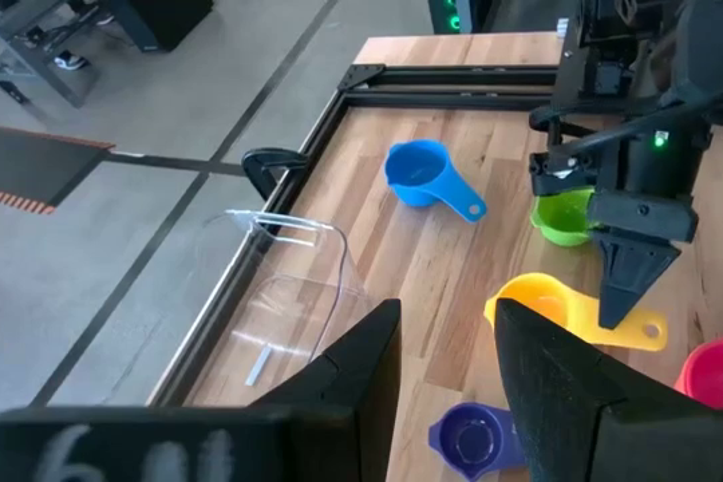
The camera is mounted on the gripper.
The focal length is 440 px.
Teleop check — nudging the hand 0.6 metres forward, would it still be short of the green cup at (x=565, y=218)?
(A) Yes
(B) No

(B) No

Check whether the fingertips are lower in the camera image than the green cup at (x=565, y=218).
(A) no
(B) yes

(B) yes

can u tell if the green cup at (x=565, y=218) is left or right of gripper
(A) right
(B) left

(A) right

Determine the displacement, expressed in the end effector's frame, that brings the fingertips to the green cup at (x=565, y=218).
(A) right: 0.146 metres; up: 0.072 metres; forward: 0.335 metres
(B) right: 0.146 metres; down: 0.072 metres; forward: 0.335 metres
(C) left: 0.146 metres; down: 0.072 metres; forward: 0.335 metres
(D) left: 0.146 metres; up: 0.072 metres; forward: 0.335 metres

(B) right: 0.146 metres; down: 0.072 metres; forward: 0.335 metres

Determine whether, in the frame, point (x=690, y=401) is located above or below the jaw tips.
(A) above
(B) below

(B) below

